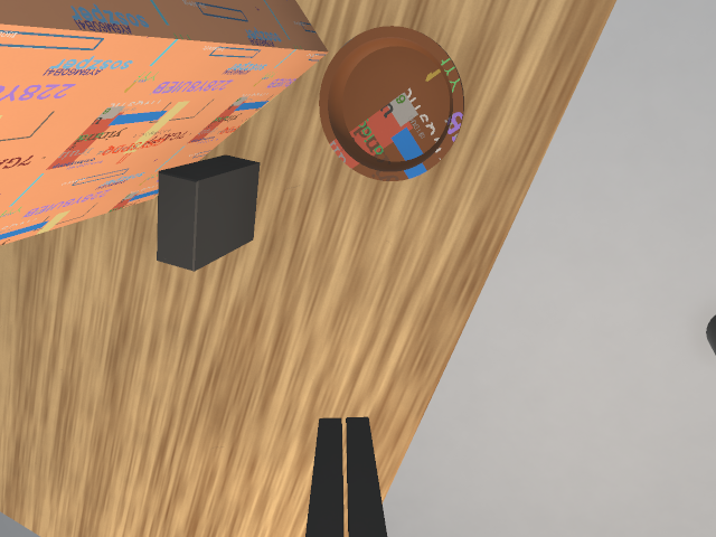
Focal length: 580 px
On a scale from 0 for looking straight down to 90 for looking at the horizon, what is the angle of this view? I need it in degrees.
26
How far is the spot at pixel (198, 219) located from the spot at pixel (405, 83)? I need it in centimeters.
12
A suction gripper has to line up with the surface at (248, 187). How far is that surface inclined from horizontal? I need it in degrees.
90
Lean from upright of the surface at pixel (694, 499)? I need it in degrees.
90
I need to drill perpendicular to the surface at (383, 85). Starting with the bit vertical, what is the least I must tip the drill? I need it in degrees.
0
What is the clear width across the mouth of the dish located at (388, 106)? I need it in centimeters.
6
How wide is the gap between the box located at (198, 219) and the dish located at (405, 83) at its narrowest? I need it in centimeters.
5
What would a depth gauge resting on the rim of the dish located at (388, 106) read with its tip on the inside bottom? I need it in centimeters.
1
